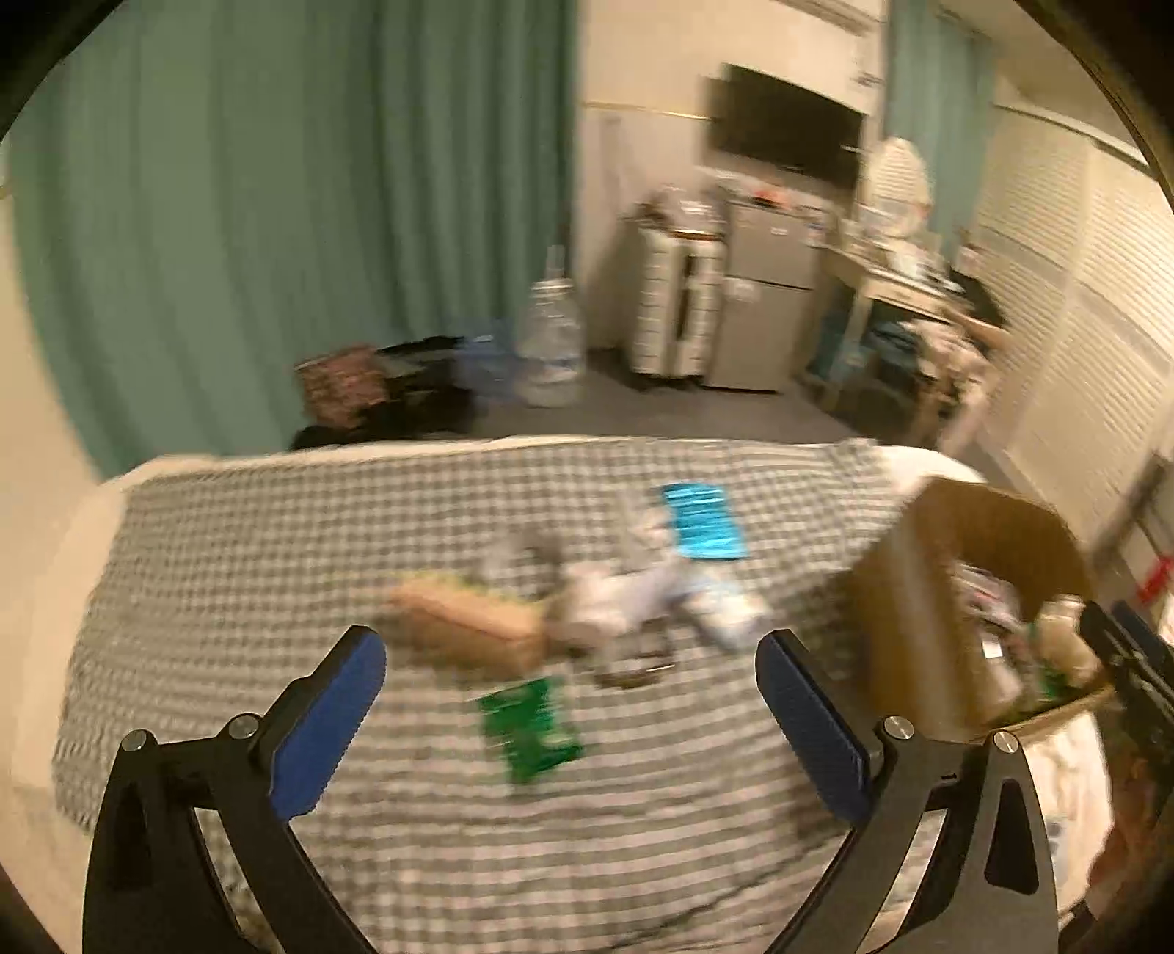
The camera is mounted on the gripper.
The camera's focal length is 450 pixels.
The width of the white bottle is 199 millimetres.
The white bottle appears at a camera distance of 1448 millimetres.
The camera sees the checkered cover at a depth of 248 millimetres.
